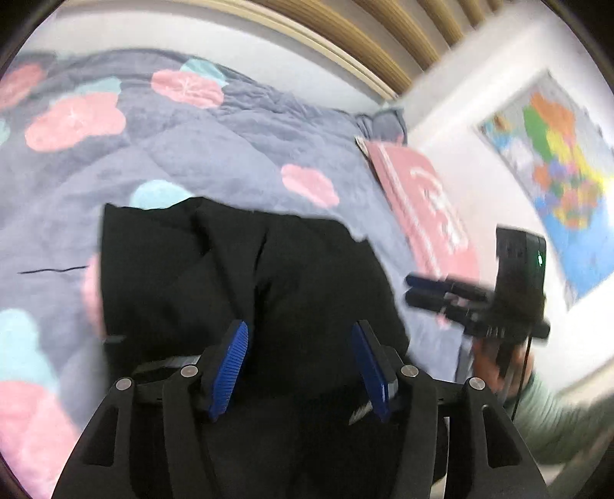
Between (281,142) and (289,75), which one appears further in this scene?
(289,75)

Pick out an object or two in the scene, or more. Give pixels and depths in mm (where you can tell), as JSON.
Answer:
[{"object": "black garment", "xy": [237, 275]}, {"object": "pink pillow", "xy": [422, 200], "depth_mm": 720}, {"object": "coloured map", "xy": [556, 173]}, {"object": "grey-blue quilt", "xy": [215, 146], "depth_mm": 417}]

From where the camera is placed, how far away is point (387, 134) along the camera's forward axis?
86.0 cm

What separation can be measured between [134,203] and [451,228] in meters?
0.872

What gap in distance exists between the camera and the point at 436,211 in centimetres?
70.9

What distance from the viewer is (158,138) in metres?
0.338

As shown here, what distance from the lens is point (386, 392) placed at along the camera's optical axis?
0.070 meters

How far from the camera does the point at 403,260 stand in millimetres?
634

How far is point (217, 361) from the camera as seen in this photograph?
8.3 cm

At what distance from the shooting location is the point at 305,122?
69.2cm

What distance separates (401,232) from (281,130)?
47.9cm

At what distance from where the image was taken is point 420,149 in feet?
3.040

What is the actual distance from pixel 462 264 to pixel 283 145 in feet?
2.253

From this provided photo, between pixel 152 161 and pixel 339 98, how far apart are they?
83.0 centimetres

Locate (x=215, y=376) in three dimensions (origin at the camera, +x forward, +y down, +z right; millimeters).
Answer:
(74, 42, -32)

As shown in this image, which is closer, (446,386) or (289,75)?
(446,386)

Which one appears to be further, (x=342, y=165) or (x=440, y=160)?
(x=440, y=160)

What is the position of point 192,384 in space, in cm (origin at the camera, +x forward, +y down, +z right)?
(6.8, 4.4, -3.9)
